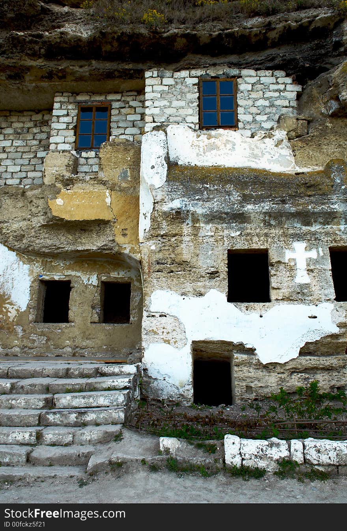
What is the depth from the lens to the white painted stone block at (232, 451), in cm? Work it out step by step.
Edge pixels: (231, 435), (233, 467)
True span across the view ≈ 32.5 cm
Apparent span = √((233 − 231)² + (467 − 435)²) = 32 px
Focal length ≈ 380 px
Distance from the camera = focal length × true span / apparent span = 380 × 32.5 / 32 = 385.9 cm
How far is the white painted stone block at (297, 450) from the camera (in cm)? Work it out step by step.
Edge pixels: (297, 439), (298, 464)
True span across the view ≈ 24.3 cm
Apparent span = √((298 − 297)² + (464 − 439)²) = 25 px
Distance from the camera = focal length × true span / apparent span = 380 × 24.3 / 25 = 369.4 cm
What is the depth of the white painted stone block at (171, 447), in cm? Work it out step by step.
Edge pixels: (159, 444), (180, 444)
True span across the view ≈ 22.6 cm
Apparent span = 180 − 159 = 21 px
Distance from the camera = focal length × true span / apparent span = 380 × 22.6 / 21 = 409.0 cm
